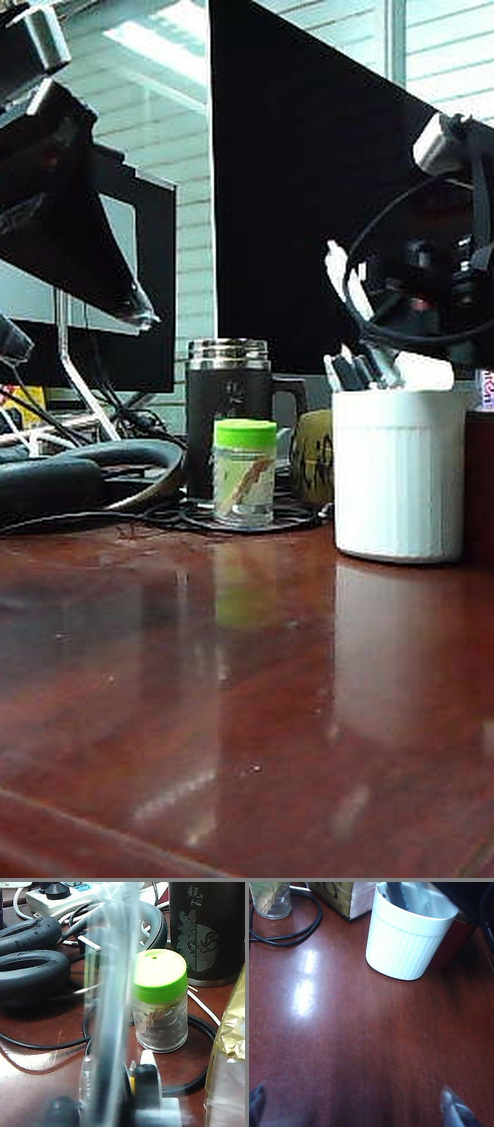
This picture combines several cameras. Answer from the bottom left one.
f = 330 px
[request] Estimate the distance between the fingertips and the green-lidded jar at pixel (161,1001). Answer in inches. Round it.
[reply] Approximately 6 inches.
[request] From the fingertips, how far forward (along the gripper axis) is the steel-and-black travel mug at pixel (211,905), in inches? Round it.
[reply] Approximately 9 inches.
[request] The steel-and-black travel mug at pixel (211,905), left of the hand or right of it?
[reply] Right.
